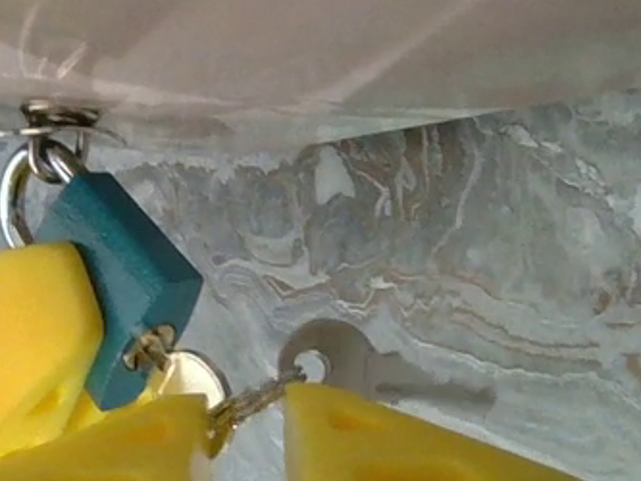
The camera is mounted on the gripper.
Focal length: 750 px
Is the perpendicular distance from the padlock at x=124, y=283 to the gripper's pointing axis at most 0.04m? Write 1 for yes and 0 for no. 1
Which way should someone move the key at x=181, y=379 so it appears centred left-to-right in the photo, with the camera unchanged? right
